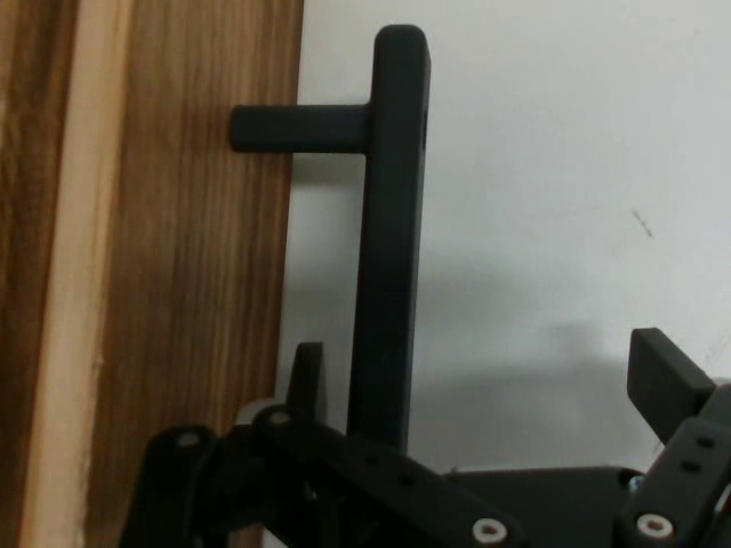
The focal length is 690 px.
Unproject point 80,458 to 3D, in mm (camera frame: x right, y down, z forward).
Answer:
(-55, 36, 135)

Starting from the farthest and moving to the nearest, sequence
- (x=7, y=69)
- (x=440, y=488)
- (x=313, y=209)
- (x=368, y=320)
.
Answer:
(x=313, y=209) → (x=368, y=320) → (x=7, y=69) → (x=440, y=488)

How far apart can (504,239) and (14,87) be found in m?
0.153

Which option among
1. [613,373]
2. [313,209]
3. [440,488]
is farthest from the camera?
[313,209]

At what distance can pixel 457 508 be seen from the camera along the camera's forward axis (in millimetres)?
98

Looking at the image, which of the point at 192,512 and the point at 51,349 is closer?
the point at 192,512

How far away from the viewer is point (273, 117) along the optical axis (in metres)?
0.192

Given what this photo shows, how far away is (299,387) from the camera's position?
15.4cm

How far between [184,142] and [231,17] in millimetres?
46

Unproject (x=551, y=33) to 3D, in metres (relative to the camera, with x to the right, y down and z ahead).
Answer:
(0.063, -0.082, 0.237)

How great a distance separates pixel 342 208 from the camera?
0.246 metres

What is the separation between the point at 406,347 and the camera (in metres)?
0.182

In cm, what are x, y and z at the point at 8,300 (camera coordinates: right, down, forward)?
(-6.7, 0.5, 13.1)

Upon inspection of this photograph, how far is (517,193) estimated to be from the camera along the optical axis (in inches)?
9.19

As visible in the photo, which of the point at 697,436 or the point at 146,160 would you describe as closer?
the point at 697,436

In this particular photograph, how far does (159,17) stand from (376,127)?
2.34 inches

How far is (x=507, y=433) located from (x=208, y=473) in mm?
128

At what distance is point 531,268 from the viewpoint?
22.9cm

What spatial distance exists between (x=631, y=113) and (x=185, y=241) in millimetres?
150

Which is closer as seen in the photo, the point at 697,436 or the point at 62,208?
the point at 697,436

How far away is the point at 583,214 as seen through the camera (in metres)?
0.228

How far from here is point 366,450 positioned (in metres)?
0.117
